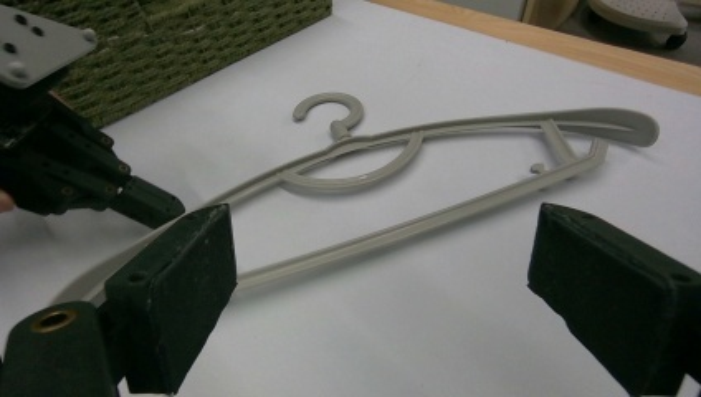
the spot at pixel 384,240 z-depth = 23.9cm
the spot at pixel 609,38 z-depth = 149.7cm
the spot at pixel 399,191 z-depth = 26.6cm
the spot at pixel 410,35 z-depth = 42.1cm
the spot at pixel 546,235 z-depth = 9.0cm
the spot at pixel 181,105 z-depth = 36.5cm
